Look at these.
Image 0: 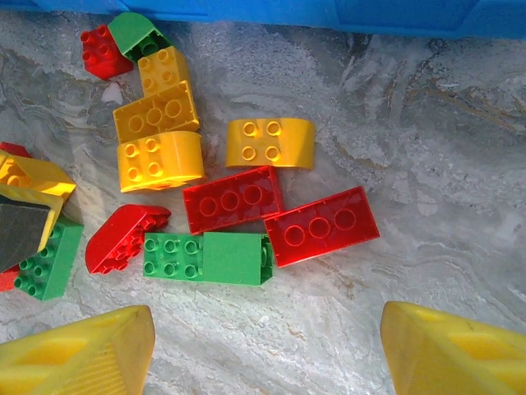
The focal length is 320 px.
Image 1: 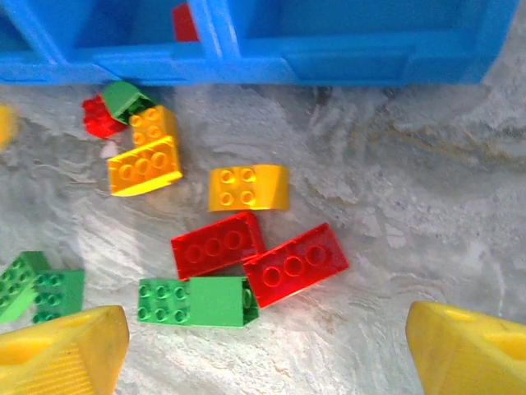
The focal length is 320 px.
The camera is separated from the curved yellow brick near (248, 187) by 0.228 m.
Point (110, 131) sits 0.293 m from the camera.
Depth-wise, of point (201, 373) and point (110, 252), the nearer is point (201, 373).
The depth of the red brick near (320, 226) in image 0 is 0.196 m.
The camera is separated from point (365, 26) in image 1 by 0.234 m.
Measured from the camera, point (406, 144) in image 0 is 0.205 m away.
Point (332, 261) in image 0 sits 0.213 m from the camera.
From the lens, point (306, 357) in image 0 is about 0.213 m away.
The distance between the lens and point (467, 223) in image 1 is 0.198 m.
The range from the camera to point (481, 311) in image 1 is 0.188 m.
